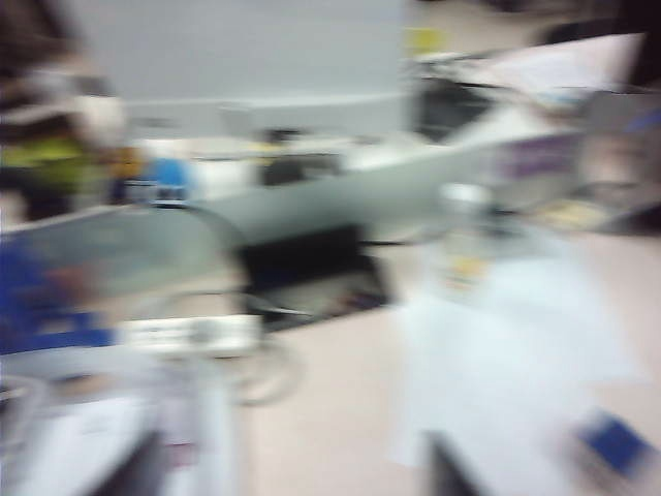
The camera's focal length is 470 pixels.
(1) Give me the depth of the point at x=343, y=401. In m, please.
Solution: 0.662
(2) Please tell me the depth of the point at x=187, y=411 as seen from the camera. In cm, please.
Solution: 63.5
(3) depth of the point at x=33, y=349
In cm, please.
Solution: 67.2
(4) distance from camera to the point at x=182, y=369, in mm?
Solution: 684
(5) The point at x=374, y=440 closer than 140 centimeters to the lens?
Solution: Yes
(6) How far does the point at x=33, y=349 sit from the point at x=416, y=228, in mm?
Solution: 646
